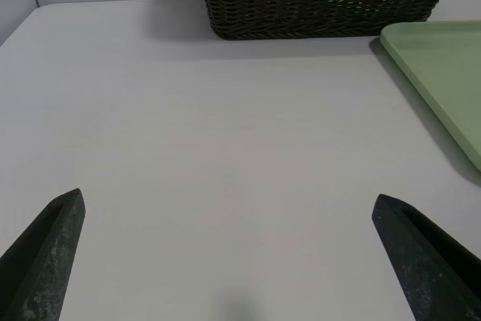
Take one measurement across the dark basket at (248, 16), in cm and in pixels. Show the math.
Physical size ≈ 23.4 cm
Opposite edges: (209, 16), (428, 16)
Size in the image = 428 - 209 = 219 px
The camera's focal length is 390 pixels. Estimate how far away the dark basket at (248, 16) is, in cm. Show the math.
Distance = focal length × physical size / size in the image = 390 × 23.4 / 219 = 41.7 cm
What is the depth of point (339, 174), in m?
0.26
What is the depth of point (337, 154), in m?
0.28
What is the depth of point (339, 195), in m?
0.25
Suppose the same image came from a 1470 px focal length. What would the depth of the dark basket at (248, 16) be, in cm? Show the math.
Distance = focal length × physical size / size in the image = 1470 × 23.4 / 219 = 157.1 cm
